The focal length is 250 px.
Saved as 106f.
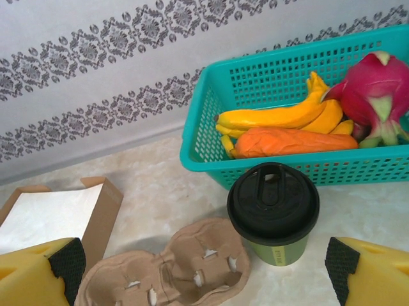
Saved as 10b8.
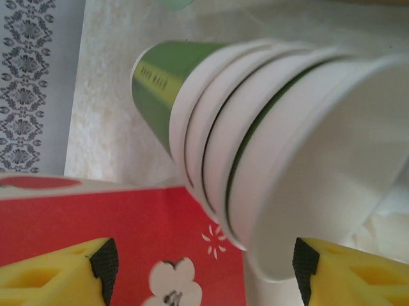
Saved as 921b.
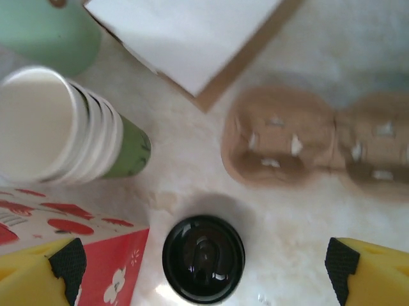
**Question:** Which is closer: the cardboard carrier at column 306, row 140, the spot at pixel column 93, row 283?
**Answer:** spot at pixel column 93, row 283

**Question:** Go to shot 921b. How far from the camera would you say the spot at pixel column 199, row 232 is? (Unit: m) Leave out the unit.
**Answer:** 0.274

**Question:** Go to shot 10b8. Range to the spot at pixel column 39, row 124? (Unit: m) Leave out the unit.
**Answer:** 0.501

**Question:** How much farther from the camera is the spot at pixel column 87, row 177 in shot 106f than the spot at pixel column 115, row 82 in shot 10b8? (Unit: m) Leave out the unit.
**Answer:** 0.095

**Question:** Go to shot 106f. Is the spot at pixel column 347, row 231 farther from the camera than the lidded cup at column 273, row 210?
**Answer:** Yes

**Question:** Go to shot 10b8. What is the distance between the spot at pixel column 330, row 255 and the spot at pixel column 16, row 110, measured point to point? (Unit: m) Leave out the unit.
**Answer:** 0.568

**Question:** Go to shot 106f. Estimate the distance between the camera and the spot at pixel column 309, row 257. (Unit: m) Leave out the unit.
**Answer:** 0.303

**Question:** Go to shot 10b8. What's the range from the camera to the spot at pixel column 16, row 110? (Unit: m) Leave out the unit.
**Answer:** 0.469

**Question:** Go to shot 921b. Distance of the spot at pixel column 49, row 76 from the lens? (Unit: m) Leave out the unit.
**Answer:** 0.188

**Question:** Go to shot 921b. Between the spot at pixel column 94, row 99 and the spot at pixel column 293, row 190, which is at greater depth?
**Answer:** spot at pixel column 293, row 190

